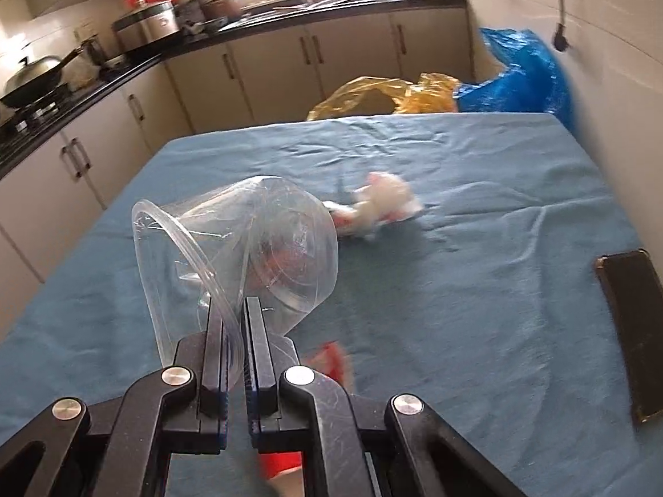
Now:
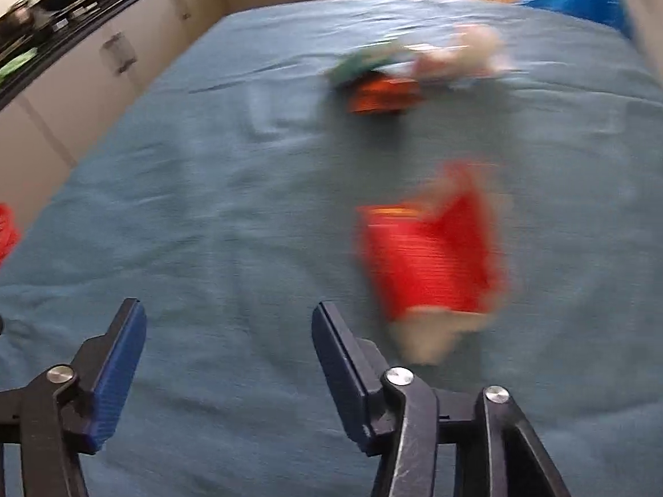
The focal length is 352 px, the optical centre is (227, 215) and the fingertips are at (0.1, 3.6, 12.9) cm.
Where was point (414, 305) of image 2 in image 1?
[283, 469]
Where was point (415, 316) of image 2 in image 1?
[284, 477]
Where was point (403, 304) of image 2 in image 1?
[276, 468]
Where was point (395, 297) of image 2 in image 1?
[268, 463]
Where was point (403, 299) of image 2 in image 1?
[276, 464]
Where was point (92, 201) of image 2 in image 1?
[42, 344]
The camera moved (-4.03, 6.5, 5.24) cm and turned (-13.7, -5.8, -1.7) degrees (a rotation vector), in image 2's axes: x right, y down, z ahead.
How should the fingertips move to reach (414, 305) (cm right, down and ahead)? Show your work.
In image 1: (283, 469)
Lens distortion: too large to triangulate
Depth by eye ≈ 13.6 cm
Right of the camera ≈ 8.3 cm
Down from the camera ≈ 4.0 cm
Offset = (right, down, depth) - fingertips = (8.3, 4.0, 13.6) - (0.1, 3.6, 12.9) = (8.2, 0.4, 0.7) cm
Is that point where the fingertips would close? no
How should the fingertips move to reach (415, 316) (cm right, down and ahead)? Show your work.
In image 1: (284, 477)
Lens distortion: too large to triangulate
Depth by eye ≈ 13.7 cm
Right of the camera ≈ 8.4 cm
Down from the camera ≈ 4.6 cm
Offset = (right, down, depth) - fingertips = (8.4, 4.6, 13.7) - (0.1, 3.6, 12.9) = (8.3, 1.0, 0.8) cm
Is that point where the fingertips would close? no
